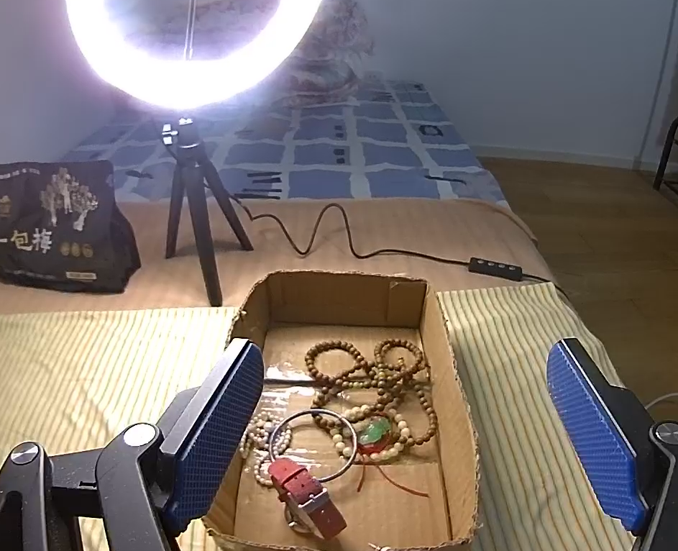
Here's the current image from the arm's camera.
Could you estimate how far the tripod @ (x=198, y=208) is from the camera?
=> 46.5 centimetres
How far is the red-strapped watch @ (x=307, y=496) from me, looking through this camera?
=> 24.6 centimetres
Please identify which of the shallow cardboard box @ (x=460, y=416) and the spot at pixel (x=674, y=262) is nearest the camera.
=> the shallow cardboard box @ (x=460, y=416)
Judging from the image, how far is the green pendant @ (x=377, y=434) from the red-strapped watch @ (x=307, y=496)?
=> 10.7 centimetres
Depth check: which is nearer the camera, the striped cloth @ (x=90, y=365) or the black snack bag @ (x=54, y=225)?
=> the striped cloth
